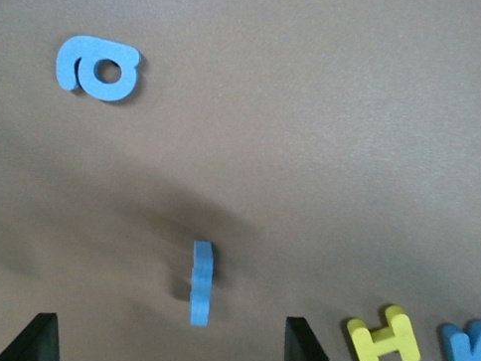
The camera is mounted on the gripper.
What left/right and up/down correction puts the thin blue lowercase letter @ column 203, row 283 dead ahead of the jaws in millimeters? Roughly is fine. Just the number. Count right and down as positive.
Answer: [+13, -20]
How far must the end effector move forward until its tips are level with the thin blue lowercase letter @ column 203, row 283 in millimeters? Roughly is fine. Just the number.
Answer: 6
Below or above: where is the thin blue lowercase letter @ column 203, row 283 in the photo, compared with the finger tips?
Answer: above
